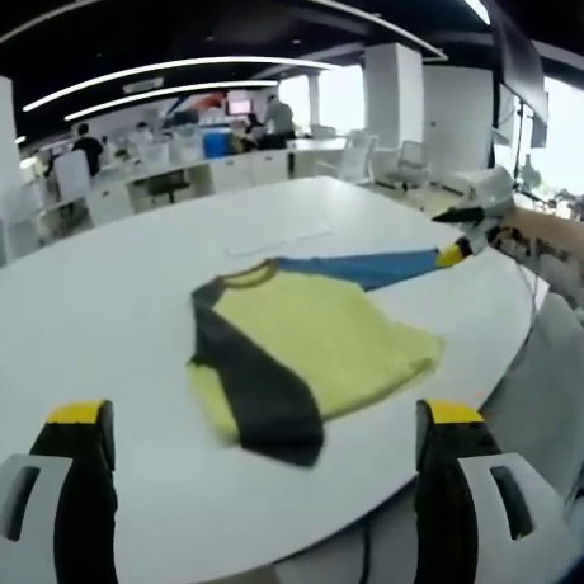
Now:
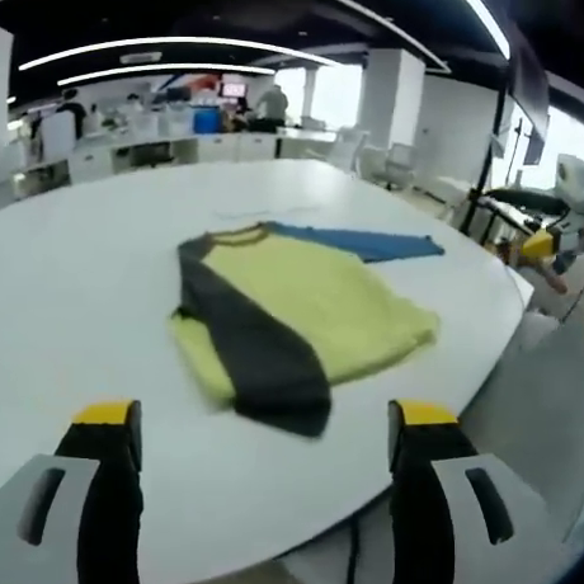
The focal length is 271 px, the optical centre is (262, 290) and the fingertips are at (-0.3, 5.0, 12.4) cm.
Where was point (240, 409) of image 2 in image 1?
[244, 444]
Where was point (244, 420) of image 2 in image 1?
[247, 454]
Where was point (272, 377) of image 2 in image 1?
[271, 417]
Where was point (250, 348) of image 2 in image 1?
[254, 390]
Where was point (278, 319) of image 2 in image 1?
[280, 361]
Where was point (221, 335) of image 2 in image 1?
[229, 380]
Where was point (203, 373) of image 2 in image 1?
[213, 415]
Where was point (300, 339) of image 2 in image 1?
[298, 379]
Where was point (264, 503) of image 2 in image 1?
[262, 520]
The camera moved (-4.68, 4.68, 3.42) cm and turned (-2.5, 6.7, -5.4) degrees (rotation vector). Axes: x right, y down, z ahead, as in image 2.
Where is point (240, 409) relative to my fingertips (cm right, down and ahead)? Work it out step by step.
Same point in image 1: (244, 444)
Lens distortion: too large to triangulate
Depth by eye: about 24.3 cm
Right of the camera: about -2.2 cm
Down from the camera: about 11.5 cm
From the fingertips = (right, down, depth) - fingertips = (-2.2, 11.5, 24.3) - (-0.3, 5.0, 12.4) = (-1.9, 6.5, 11.9) cm
Between the fingers? no
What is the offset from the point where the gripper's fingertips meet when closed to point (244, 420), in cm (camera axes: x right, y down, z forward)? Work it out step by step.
Same point in image 1: (247, 454)
Lens distortion: too large to triangulate
Depth by eye: about 23.3 cm
Right of the camera: about -1.7 cm
Down from the camera: about 12.3 cm
From the fingertips = (right, down, depth) - fingertips = (-1.7, 12.3, 23.3) - (-0.3, 5.0, 12.4) = (-1.4, 7.3, 10.9) cm
Between the fingers? no
